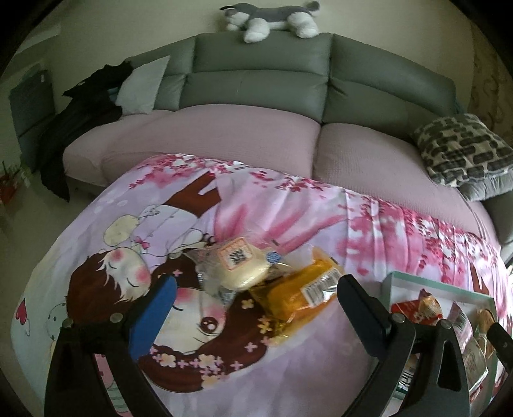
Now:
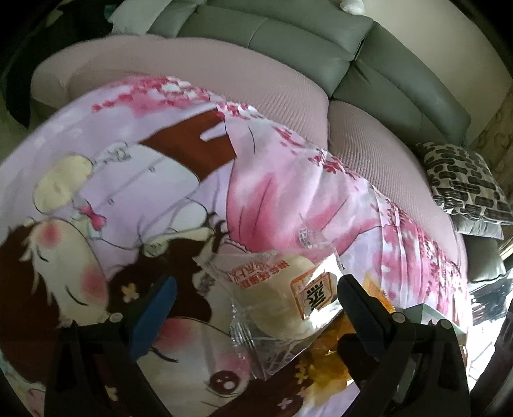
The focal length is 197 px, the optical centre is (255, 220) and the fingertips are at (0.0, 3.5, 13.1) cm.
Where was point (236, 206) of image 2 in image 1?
[219, 227]
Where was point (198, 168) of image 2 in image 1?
[196, 211]
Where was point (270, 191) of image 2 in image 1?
[242, 215]
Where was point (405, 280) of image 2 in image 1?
[381, 258]
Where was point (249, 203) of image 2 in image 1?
[227, 225]
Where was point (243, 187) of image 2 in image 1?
[224, 217]
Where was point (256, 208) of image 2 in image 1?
[232, 227]
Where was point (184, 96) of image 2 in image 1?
[188, 167]
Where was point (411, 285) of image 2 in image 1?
[392, 261]
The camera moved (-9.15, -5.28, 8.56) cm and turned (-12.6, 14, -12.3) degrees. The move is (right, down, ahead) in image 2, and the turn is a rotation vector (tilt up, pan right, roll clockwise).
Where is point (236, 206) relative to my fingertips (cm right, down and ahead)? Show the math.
Same point in image 1: (219, 227)
Lens distortion: small
Without the rotation = (219, 227) rotated by (12.6, -14, 12.3) degrees = (169, 168)
Disparity in x = 169 − 236 = -67 px
Pixels from centre = 169 − 255 = -86 px
Depth = (focal length × move right − pixels from centre × move ahead) / disparity = (197 × (-9.15) − (-86) × 8.56) / (-67) = (-1802.55 − (-736.16)) / (-67) = -1066.39 / (-67) = 15.9 cm
Right of the camera = (x − centre x) × depth / focal length = (236 − 255) × 15.9 / 197 = -1.5 cm
Down from the camera = (y − centre y) × depth / focal length = (206 − 220) × 15.9 / 197 = -1.1 cm
Offset = (right, down, depth) − fingertips = (-1.5, -1.1, 15.9) − (0.0, 3.5, 13.1) = (-1.5, -4.6, 2.8) cm
Between the fingers? no
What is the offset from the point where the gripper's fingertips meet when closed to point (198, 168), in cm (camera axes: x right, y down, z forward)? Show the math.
Same point in image 1: (196, 211)
Lens distortion: small
Without the rotation = (196, 211) rotated by (12.6, -14, 12.3) degrees = (143, 142)
Disparity in x = 143 − 198 = -55 px
Pixels from centre = 143 − 255 = -112 px
Depth = (focal length × move right − pixels from centre × move ahead) / disparity = (197 × (-9.15) − (-112) × 8.56) / (-55) = (-1802.55 − (-958.72)) / (-55) = -843.83 / (-55) = 15.3 cm
Right of the camera ≈ -4.7 cm
Down from the camera ≈ -4.3 cm
Offset = (right, down, depth) − fingertips = (-4.7, -4.3, 15.3) − (0.0, 3.5, 13.1) = (-4.7, -7.8, 2.2) cm
Between the fingers? no
